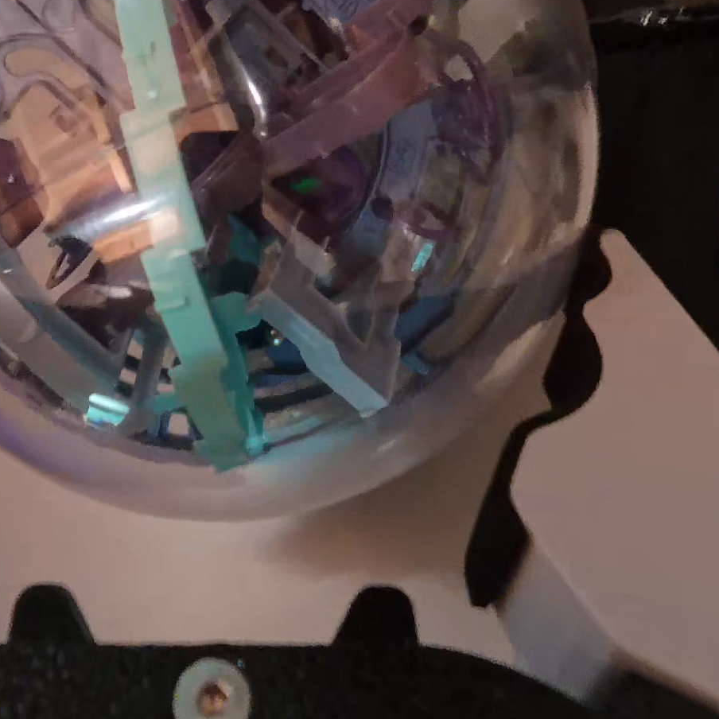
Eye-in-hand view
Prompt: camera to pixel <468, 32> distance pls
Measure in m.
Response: 0.103 metres.

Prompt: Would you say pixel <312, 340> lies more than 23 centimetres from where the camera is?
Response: No.

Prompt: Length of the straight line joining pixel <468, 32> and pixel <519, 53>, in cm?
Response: 1.0 centimetres.

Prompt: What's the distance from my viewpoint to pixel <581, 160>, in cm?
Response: 11.8 centimetres.

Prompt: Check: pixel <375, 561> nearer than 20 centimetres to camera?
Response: No.

